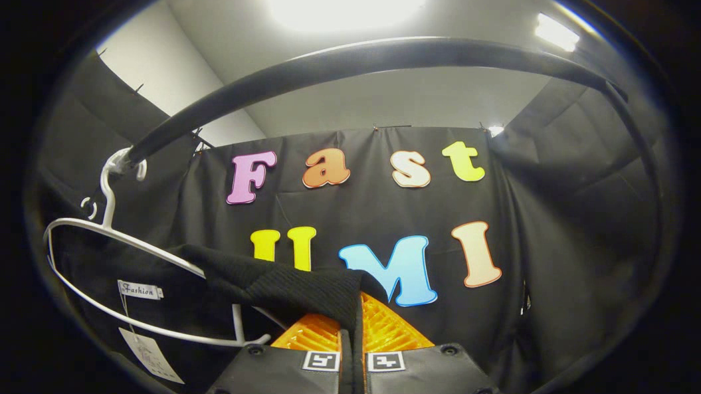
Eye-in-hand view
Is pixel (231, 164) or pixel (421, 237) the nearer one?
Pixel (421, 237) is closer.
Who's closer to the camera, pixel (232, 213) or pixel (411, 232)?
Pixel (411, 232) is nearer.
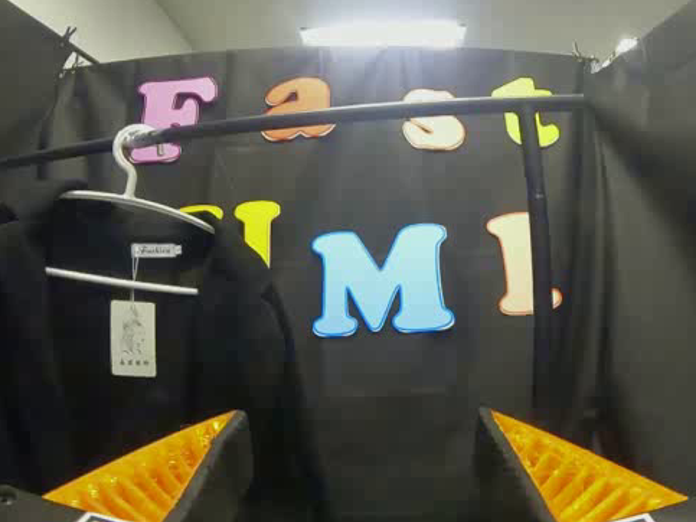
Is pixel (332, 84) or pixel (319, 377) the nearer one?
Pixel (319, 377) is closer.
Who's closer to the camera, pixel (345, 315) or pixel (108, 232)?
Pixel (108, 232) is nearer.
